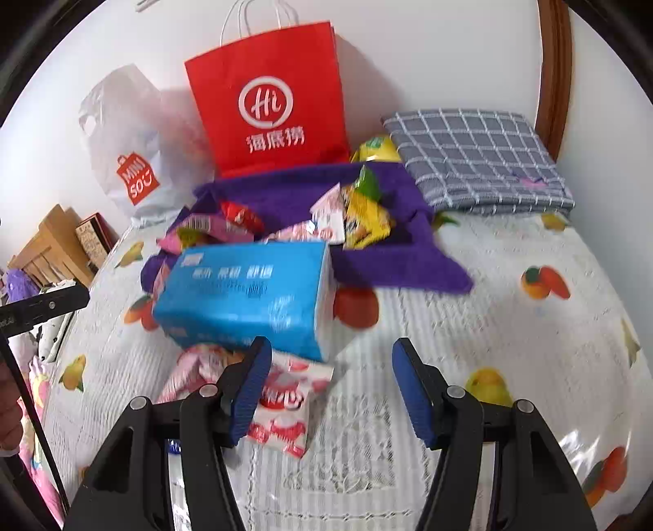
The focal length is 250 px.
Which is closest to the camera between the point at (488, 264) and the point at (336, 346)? The point at (336, 346) is closer.
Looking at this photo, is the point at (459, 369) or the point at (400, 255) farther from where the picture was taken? My answer is the point at (400, 255).
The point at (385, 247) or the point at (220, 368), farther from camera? The point at (385, 247) sits farther back.
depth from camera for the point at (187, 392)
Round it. Roughly 13 centimeters.
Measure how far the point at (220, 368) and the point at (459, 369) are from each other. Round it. 18 centimeters or so.
